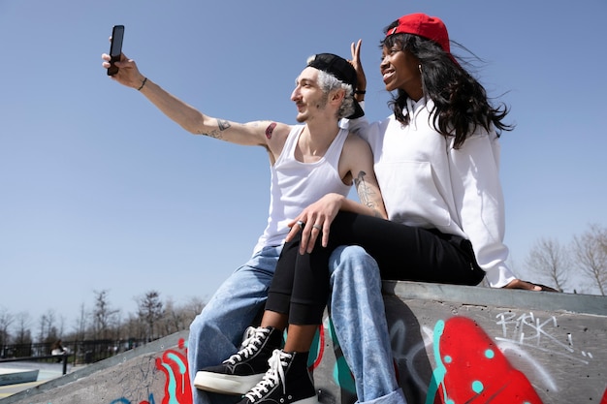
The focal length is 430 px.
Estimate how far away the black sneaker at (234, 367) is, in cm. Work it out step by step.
Edge pixels: (210, 392), (281, 331)
Physical size across the view ≈ 41.0 cm
Apparent size = √((281 − 210)² + (392 − 331)²) = 94 px
Distance = focal length × physical size ÷ apparent size = 430 × 41.0 ÷ 94 = 187.6 cm
